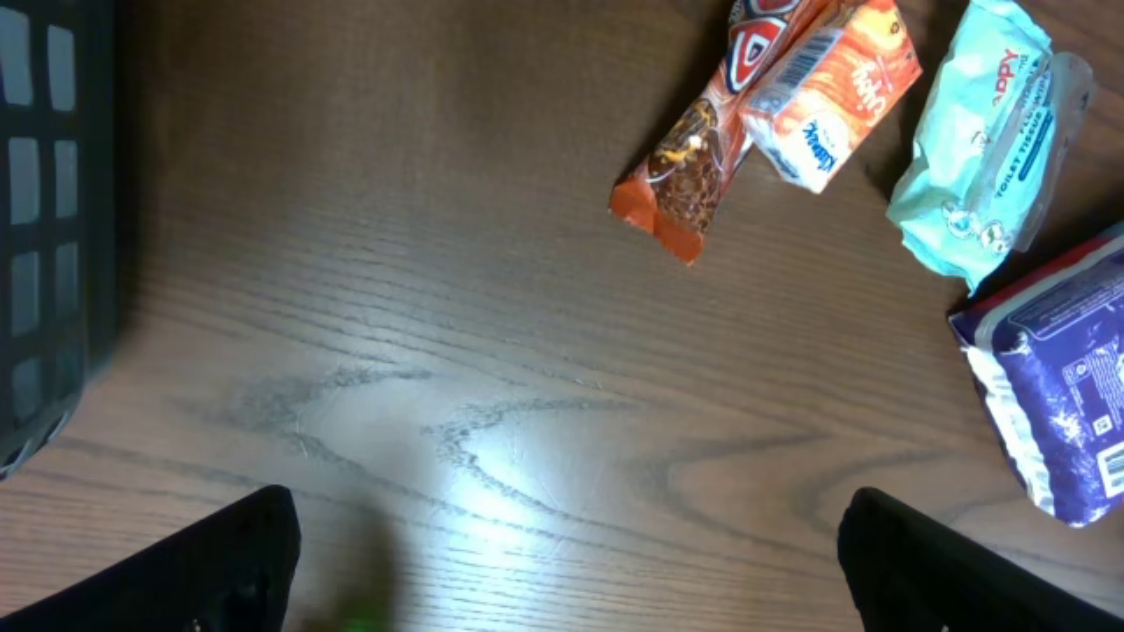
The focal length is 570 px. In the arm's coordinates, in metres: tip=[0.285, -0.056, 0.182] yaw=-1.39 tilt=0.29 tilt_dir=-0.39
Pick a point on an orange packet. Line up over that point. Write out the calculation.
Orange packet: at (829, 90)
Spot straight below the gripper: (502, 301)
Gap right in the picture ≈ 0.134 m
Gap up in the picture ≈ 0.097 m
Picture right, in the arm's axes = (cos(yaw), sin(yaw)) = (cos(-1.39), sin(-1.39)) = (0.180, -0.984)
Picture up, in the arm's axes = (-sin(yaw), cos(yaw)) = (0.984, 0.180)
Move = gap right × picture right + gap up × picture up = 0.134 × (0.180, -0.984) + 0.097 × (0.984, 0.180) = (0.120, -0.114) m
New position = tip + move = (0.285, -0.056) + (0.120, -0.114) = (0.405, -0.170) m
Length of the move = √(0.120² + (-0.114)²) = 0.166 m
Lined up before the move (within 0.02 m)? 0.166 ≥ 0.02, so no
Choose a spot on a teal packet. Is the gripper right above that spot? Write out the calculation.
Teal packet: at (1012, 90)
Spot straight below the gripper: (502, 301)
Gap right in the picture ≈ 0.226 m
Gap up in the picture ≈ 0.101 m
Picture right, in the arm's axes = (cos(yaw), sin(yaw)) = (cos(-1.39), sin(-1.39)) = (0.180, -0.984)
Picture up, in the arm's axes = (-sin(yaw), cos(yaw)) = (0.984, 0.180)
Move = gap right × picture right + gap up × picture up = 0.226 × (0.180, -0.984) + 0.101 × (0.984, 0.180) = (0.140, -0.204) m
New position = tip + move = (0.285, -0.056) + (0.140, -0.204) = (0.425, -0.260) m
Length of the move = √(0.140² + (-0.204)²) = 0.247 m
Lined up (within 0.02 m)? 0.247 ≥ 0.02, so no
